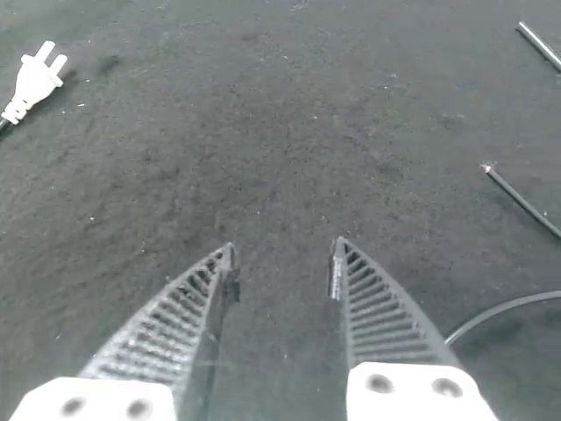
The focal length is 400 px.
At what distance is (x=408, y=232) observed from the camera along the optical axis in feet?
0.611

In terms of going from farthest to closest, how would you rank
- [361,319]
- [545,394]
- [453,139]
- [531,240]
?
[453,139] → [531,240] → [545,394] → [361,319]

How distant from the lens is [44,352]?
170mm

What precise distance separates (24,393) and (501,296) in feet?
0.664

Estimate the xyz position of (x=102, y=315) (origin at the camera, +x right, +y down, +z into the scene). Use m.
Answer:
(-0.076, 0.048, 0.176)

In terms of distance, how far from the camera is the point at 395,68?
0.784 feet

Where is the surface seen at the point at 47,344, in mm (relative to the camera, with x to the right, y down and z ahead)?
(-98, 60, 171)

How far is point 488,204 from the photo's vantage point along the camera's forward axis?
0.192m

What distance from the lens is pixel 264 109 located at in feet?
0.748

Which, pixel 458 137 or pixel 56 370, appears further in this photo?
pixel 458 137

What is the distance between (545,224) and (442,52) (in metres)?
0.121

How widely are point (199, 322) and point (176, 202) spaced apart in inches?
4.41

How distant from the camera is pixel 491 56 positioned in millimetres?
241

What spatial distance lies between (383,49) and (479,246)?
0.135 meters

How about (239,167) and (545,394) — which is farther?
(239,167)

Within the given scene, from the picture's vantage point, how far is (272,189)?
202mm

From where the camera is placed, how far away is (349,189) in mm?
199

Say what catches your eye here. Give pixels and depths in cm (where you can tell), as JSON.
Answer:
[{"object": "two-prong plug", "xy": [34, 81], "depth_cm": 23.6}, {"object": "black cable", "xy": [525, 202]}]
